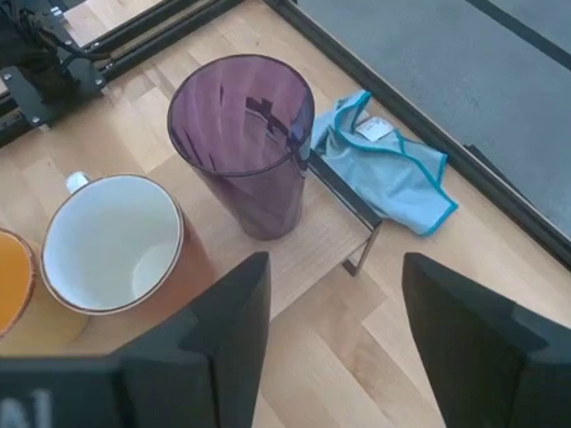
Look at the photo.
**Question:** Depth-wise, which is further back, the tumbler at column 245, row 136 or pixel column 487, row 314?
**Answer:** That's the tumbler at column 245, row 136.

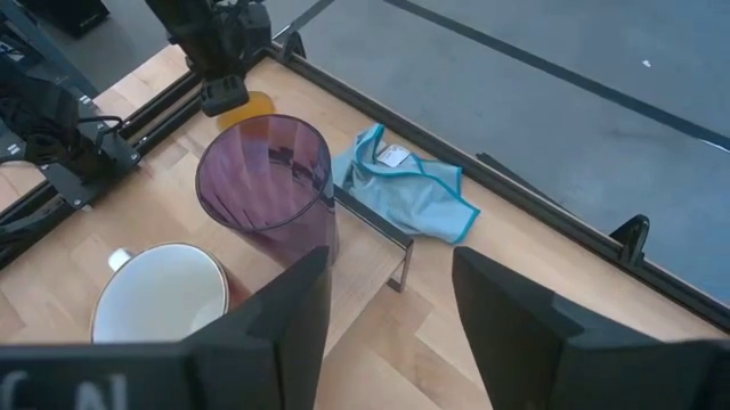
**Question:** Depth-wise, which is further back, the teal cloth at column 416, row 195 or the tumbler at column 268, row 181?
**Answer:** That's the teal cloth.

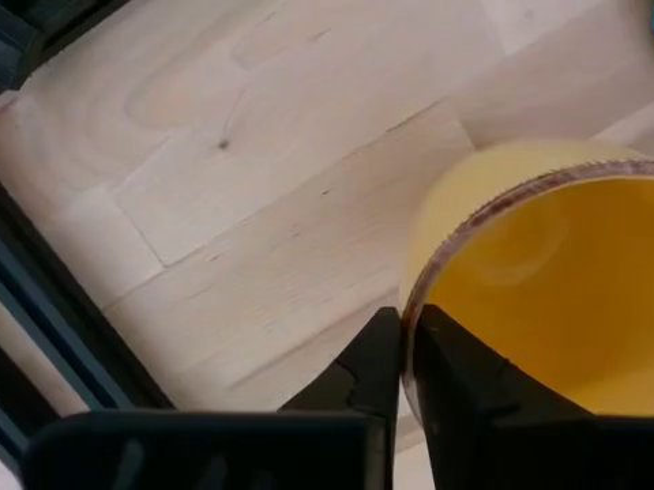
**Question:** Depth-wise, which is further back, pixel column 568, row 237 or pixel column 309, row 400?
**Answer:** That's pixel column 568, row 237.

